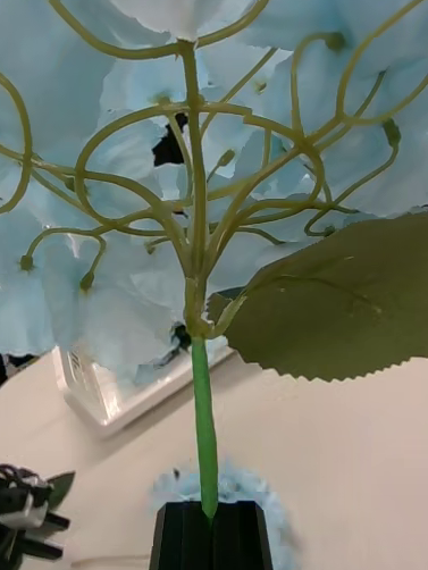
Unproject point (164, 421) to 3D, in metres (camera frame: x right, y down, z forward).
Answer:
(-0.078, 0.213, 0.687)

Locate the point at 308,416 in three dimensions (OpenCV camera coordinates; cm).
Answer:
(12.2, 17.1, 58.0)

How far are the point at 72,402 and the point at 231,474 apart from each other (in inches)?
10.69

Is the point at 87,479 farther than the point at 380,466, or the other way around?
the point at 87,479

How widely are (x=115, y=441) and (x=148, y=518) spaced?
16.7 cm

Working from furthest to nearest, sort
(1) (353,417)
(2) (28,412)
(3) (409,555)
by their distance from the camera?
(2) (28,412), (1) (353,417), (3) (409,555)

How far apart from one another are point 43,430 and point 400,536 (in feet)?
2.045

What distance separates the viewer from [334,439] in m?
0.536

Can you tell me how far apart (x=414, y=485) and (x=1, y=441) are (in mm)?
729

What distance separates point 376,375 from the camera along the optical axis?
1.924 ft

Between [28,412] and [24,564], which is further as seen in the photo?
[28,412]

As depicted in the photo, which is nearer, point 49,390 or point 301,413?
point 301,413

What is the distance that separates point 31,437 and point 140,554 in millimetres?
379

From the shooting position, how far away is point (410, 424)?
0.510 meters

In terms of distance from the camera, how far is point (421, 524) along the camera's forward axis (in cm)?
42.2

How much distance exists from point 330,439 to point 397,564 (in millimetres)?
153

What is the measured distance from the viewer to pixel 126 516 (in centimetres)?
57.2

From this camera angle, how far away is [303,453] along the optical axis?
1.763 feet

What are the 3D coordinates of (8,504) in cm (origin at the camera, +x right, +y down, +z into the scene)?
(-21.4, 23.0, 45.2)

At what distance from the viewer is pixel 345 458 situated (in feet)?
1.674

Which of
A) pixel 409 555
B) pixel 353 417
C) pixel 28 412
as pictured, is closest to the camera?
pixel 409 555

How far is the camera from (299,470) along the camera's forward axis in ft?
1.713

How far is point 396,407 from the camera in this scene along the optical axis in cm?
53.6
